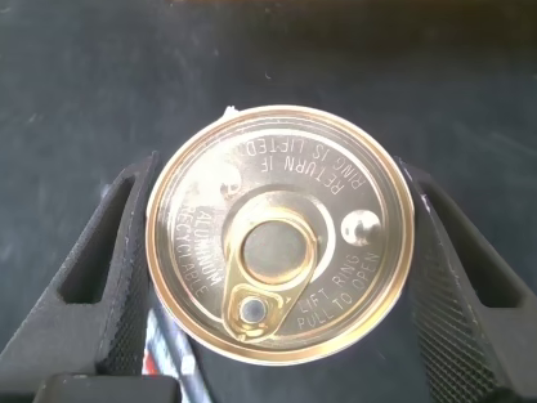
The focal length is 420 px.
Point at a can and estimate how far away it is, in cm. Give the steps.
Position in the image: (280, 233)
Edges: (146, 235), (414, 235)
Size in pixels = 414 - 146 = 268 px
True size ≈ 7.2 cm
Depth = focal length * true size / size in pixels = 420 * 7.2 / 268 = 11.3 cm
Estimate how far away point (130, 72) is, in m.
0.16
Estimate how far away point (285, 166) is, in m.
0.11
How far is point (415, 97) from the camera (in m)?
0.16
